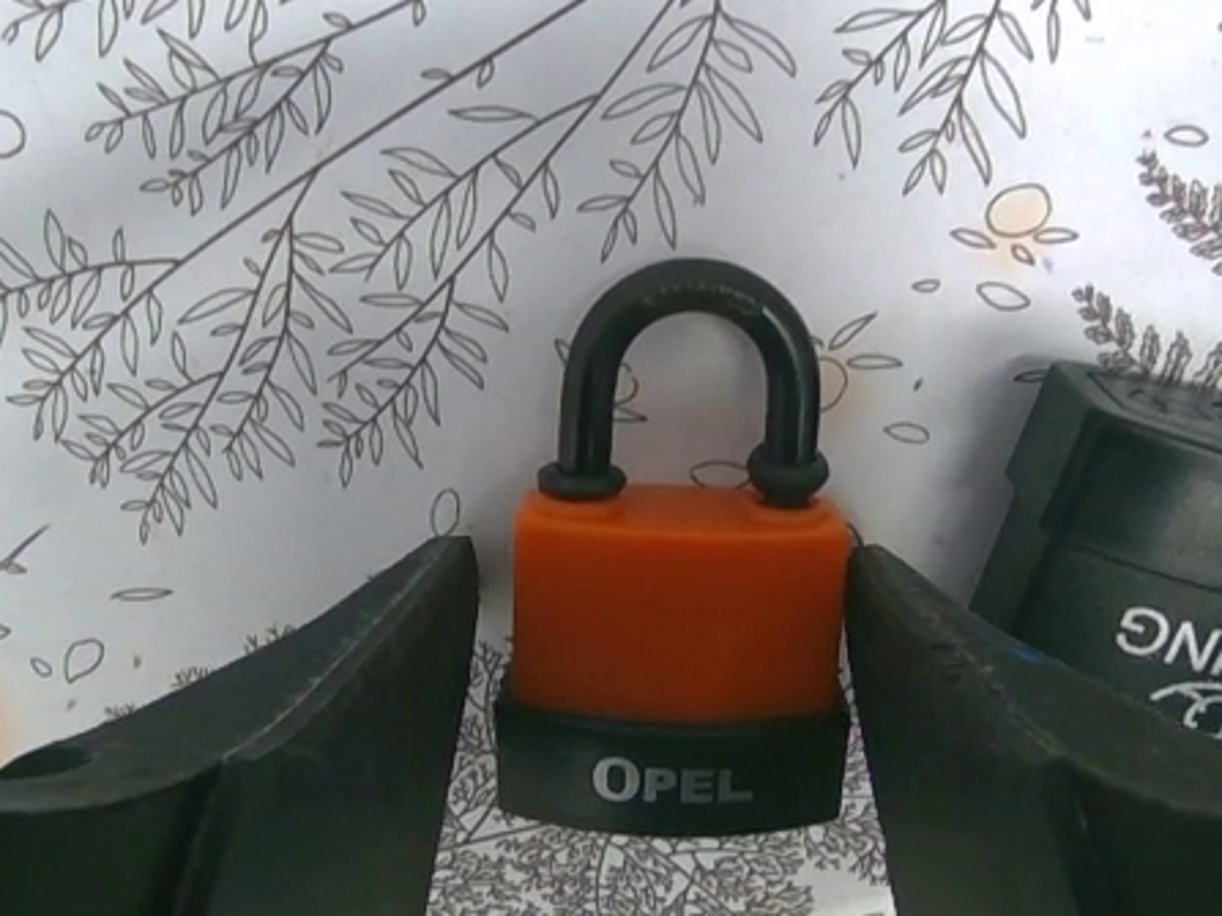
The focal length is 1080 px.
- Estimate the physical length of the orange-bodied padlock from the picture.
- Approximately 0.072 m.
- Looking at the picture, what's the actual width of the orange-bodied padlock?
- Approximately 0.041 m.
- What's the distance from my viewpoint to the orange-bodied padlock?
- Approximately 0.134 m.
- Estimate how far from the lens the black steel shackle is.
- Approximately 0.136 m.
